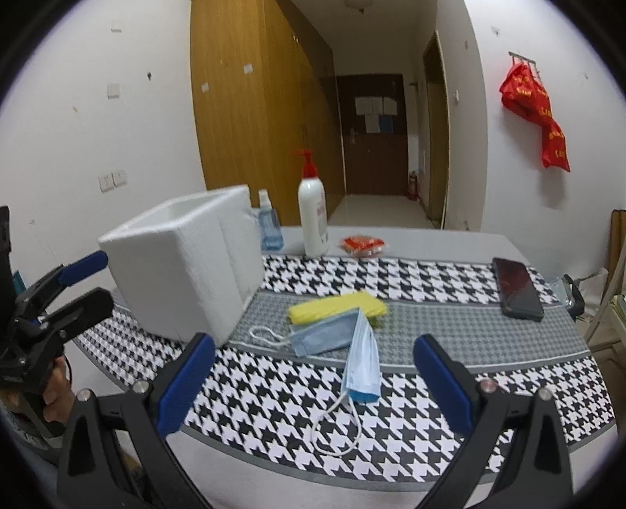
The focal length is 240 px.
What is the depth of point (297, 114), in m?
1.702
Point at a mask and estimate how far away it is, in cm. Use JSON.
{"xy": [325, 337], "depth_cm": 25.4}
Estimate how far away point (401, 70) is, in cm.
256.7
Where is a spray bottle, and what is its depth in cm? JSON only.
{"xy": [270, 223], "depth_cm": 48.9}
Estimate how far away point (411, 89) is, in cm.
269.7
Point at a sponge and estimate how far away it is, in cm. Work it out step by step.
Pixel: (337, 307)
Endpoints: (287, 312), (384, 302)
Apparent size = √((384 − 287)² + (312 − 302)²) = 98 px
True size ≈ 11.8 cm
Depth = focal length × true size ÷ apparent size = 240 × 11.8 ÷ 98 = 28.9 cm
